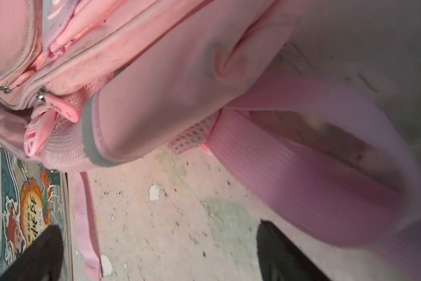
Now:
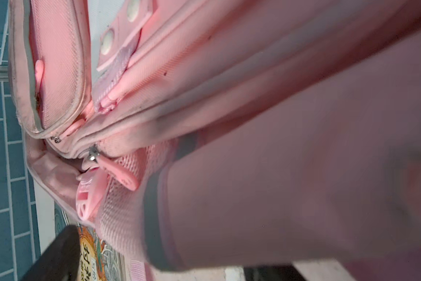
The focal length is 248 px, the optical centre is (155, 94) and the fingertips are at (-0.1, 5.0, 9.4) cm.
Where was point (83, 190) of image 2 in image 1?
[31, 131]
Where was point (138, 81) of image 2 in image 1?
[83, 27]
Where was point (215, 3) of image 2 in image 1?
out of view
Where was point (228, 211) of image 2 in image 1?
[137, 101]
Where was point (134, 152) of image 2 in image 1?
[77, 91]
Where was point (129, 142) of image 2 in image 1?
[73, 78]
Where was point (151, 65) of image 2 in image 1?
[93, 12]
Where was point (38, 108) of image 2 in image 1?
out of view
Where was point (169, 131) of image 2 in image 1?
[104, 65]
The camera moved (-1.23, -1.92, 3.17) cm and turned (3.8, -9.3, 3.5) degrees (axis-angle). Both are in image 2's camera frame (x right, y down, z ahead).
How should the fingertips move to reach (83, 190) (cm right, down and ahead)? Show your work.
Same point in image 1: (31, 131)
Lens distortion: small, but non-square pixels can throw off triangulation
Estimated depth ≈ 17.0 cm
Right of the camera ≈ -5.0 cm
Down from the camera ≈ 6.2 cm
From the fingertips = (right, down, depth) − fingertips = (-5.0, 6.2, 17.0) − (-0.1, 5.0, 9.4) = (-4.9, 1.2, 7.6) cm
Between the fingers? no
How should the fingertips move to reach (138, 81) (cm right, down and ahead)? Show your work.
Same point in image 1: (83, 27)
Lens distortion: small, but non-square pixels can throw off triangulation
Estimated depth ≈ 11.9 cm
Right of the camera = (x − centre x) × depth ÷ focal length = (138 − 155) × 11.9 ÷ 248 = -0.8 cm
Down from the camera = (y − centre y) × depth ÷ focal length = (81 − 94) × 11.9 ÷ 248 = -0.6 cm
From the fingertips = (right, down, depth) − fingertips = (-0.8, -0.6, 11.9) − (-0.1, 5.0, 9.4) = (-0.7, -5.6, 2.5) cm
Between the fingers? no
